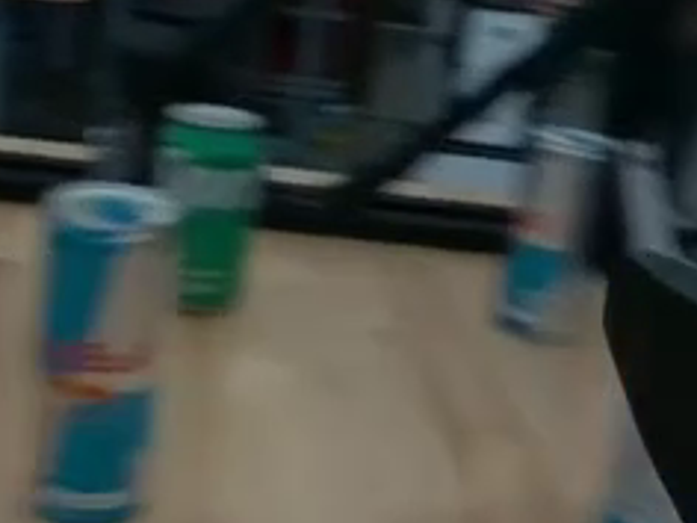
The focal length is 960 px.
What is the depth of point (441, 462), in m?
0.479
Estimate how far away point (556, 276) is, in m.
0.625
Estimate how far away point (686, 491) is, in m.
0.094
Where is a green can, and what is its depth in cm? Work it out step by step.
Location: (208, 140)
Endpoints: (203, 312), (212, 108)
Size in the image = sqrt((212 - 203)**2 + (312 - 108)**2) = 204 px
Actual size ~ 13.1 cm
Depth = focal length * actual size / size in the image = 960 * 13.1 / 204 = 61.6 cm
